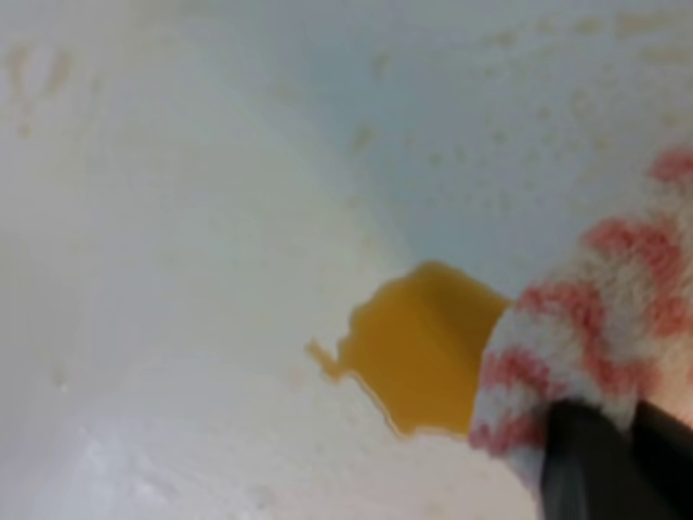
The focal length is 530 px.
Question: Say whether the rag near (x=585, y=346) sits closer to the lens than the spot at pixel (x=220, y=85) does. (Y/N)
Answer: Y.

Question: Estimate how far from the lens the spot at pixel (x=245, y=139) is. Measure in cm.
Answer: Roughly 18.4 cm.

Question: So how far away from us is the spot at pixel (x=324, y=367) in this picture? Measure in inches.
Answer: Roughly 7.0 in.

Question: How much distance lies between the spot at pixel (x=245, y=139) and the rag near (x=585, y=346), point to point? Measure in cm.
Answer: Roughly 13.1 cm.

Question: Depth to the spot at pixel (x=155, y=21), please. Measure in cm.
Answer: Roughly 18.8 cm.

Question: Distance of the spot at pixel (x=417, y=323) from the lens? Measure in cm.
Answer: Roughly 16.6 cm.

